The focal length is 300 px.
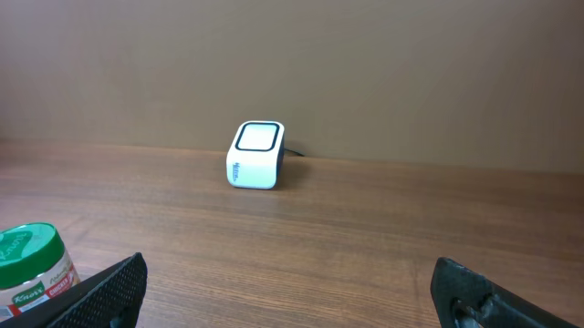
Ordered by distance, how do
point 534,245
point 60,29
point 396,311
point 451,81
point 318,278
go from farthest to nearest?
point 60,29
point 451,81
point 534,245
point 318,278
point 396,311

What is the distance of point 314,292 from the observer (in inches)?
12.43

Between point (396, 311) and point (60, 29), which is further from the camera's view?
point (60, 29)

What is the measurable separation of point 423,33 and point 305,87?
8.88 inches

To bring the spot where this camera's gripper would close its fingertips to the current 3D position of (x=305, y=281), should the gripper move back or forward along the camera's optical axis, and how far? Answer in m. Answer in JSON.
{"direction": "forward", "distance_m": 0.236}

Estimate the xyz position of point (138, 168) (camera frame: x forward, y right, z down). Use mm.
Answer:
(614, -314, 11)

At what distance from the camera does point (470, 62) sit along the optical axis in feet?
1.654

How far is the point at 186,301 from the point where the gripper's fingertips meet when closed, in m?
0.265

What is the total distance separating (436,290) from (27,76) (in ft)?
3.115

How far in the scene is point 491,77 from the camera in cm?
50.7

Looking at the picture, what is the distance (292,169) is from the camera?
1.939ft

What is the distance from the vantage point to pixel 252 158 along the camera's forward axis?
1.649 ft

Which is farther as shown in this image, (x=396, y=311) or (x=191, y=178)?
(x=191, y=178)

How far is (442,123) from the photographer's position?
0.558m

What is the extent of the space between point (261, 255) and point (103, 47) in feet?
1.908

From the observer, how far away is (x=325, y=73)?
0.563 metres

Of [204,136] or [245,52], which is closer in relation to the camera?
[245,52]

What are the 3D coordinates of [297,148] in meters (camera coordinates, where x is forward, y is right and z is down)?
(0.642, 0.019, -0.032)

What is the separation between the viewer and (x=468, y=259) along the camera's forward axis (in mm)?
355

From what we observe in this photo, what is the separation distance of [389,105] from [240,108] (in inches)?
11.89

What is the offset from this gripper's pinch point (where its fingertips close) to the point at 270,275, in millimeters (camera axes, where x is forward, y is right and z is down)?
(245, -21, 95)

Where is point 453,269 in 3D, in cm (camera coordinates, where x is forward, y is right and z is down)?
(8.3, 4.7, 3.0)

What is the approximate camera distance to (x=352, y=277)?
334 millimetres

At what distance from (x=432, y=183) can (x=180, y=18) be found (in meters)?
0.567

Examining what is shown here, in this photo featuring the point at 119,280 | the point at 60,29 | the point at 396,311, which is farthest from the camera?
the point at 60,29

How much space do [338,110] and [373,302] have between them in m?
0.379

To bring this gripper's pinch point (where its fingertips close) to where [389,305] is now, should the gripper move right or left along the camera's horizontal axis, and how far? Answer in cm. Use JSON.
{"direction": "right", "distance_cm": 10.2}
